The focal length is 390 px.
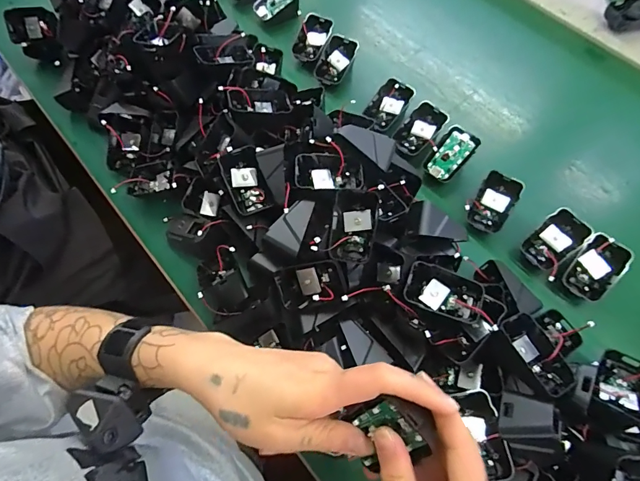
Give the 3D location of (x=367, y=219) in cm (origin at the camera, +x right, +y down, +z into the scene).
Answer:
(4.7, -2.1, 38.9)

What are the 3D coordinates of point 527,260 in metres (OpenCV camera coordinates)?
(0.237, 0.023, 0.446)

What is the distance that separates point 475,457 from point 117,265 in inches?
21.07

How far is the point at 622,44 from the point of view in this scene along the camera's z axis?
61.3 centimetres

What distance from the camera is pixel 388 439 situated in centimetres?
22.9

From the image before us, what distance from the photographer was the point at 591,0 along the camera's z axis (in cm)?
65.0

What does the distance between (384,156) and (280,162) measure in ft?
0.365

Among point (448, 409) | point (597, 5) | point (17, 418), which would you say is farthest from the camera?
point (597, 5)

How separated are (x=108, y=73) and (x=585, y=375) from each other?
640 mm

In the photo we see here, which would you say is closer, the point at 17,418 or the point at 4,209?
the point at 17,418

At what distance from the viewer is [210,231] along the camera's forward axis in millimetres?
463

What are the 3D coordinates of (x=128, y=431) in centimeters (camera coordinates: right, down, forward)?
(-13.0, 13.0, 26.7)

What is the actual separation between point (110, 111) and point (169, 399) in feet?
1.245

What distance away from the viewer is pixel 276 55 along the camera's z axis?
0.546 meters

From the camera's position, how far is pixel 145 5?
0.541 metres

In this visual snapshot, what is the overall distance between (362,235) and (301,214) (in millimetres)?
65

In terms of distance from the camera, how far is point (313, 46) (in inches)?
22.93

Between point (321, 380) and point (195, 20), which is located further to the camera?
point (195, 20)

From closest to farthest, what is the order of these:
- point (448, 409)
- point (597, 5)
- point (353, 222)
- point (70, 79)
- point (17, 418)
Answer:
1. point (448, 409)
2. point (17, 418)
3. point (353, 222)
4. point (70, 79)
5. point (597, 5)

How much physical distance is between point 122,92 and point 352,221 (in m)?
0.381

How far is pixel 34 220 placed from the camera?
1.679 feet

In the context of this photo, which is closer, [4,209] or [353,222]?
[353,222]

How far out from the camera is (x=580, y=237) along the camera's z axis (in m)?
0.429
